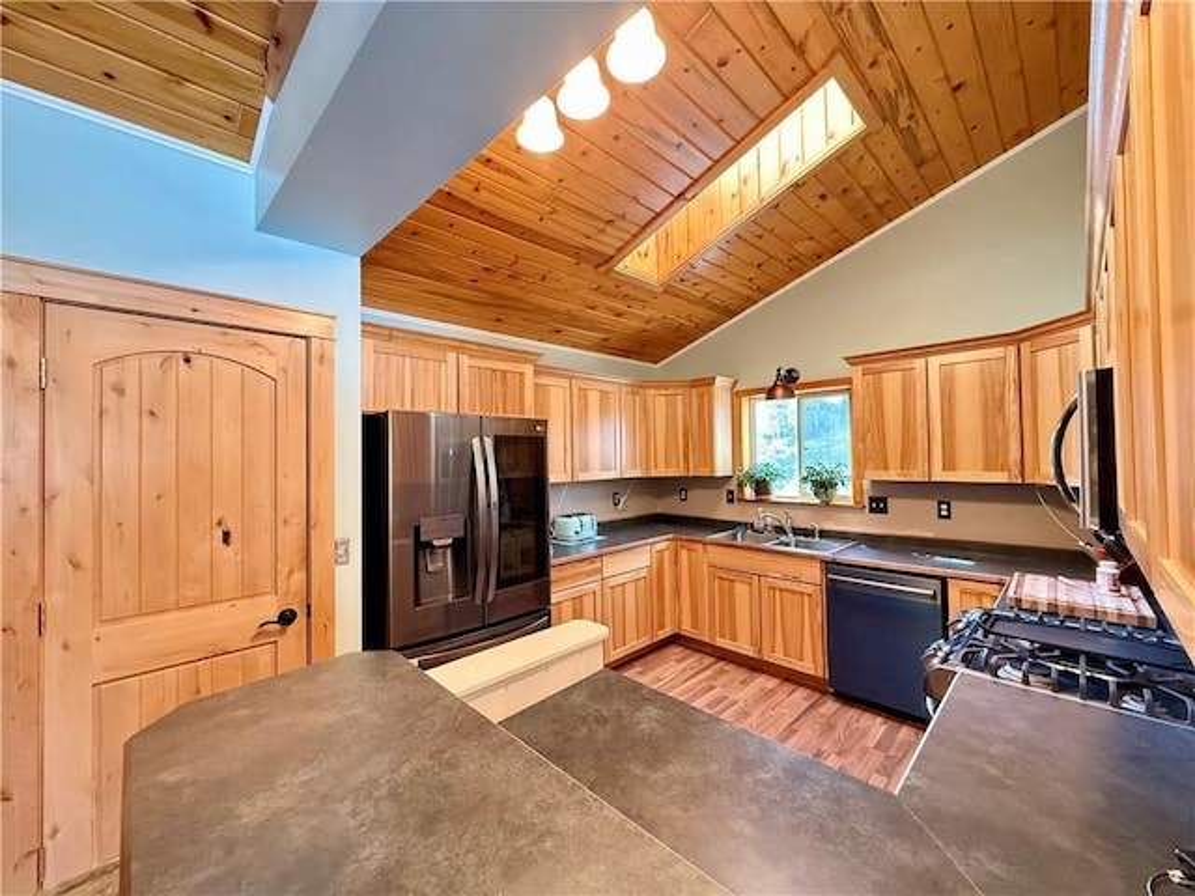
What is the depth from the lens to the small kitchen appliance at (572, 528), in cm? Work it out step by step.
Edges: (551, 528), (597, 528)
Physical span across the view ≈ 34.0 cm
Apparent span = 597 - 551 = 46 px
Focal length ≈ 490 px
Distance from the camera = focal length * physical span / apparent span = 490 * 34.0 / 46 = 362.2 cm
